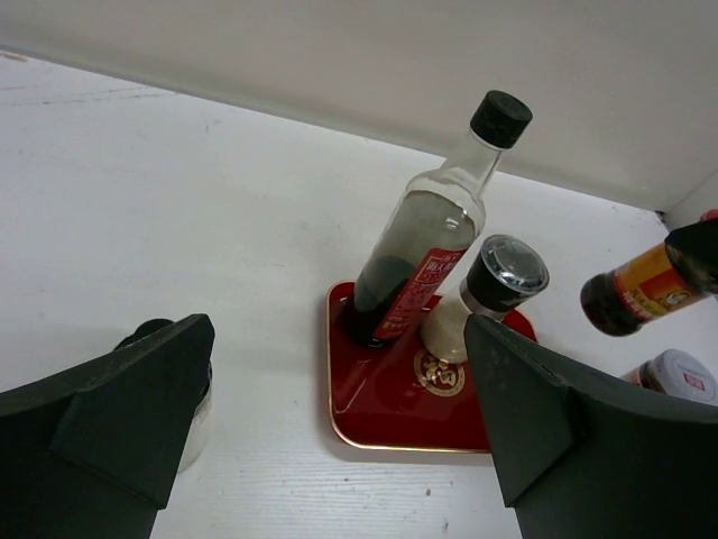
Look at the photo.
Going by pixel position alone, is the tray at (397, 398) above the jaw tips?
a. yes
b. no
b
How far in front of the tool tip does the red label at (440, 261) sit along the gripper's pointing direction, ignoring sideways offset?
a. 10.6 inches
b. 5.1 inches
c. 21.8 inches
b
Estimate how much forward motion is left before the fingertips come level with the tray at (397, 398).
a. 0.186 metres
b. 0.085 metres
b
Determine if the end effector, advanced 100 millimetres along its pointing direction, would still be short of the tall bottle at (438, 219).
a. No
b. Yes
b
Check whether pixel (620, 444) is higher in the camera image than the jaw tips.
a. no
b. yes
a
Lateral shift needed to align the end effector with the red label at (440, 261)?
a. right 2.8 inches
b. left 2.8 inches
a
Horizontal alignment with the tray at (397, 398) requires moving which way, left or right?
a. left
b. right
b
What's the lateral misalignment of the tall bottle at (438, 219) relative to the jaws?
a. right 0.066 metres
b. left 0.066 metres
a
